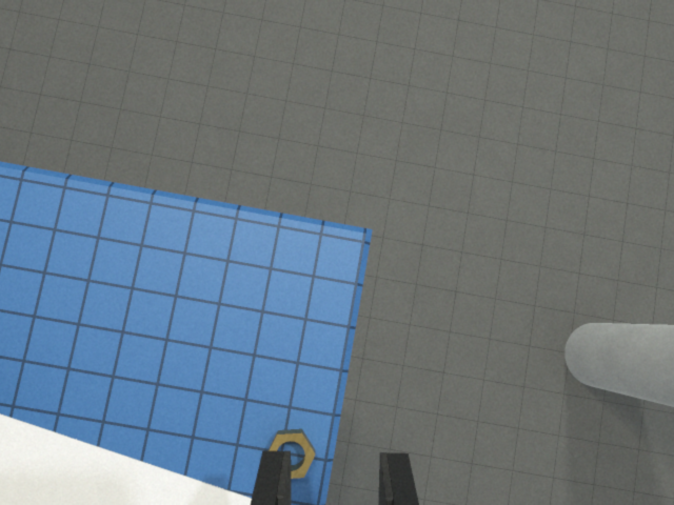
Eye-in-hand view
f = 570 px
Prompt: the depth at point x=241, y=185? No need to be exact. Don't use digits.
Response: Eighty-one centimetres

Prompt: what is distance of point x=139, y=323 to the camera
No need to be exact. Don't use digits.
Response: Eighteen centimetres

Prompt: Give me the depth of point x=672, y=166. No need to be exact. Don't use digits.
Response: Eighty-five centimetres

Prompt: depth from camera for the nut @ x=303, y=442
No need to be exact. Don't use digits.
Response: Seventeen centimetres

Prompt: I'm trying to figure out if point x=211, y=160 or point x=134, y=301 is closer to the camera. Which?
Response: Point x=134, y=301

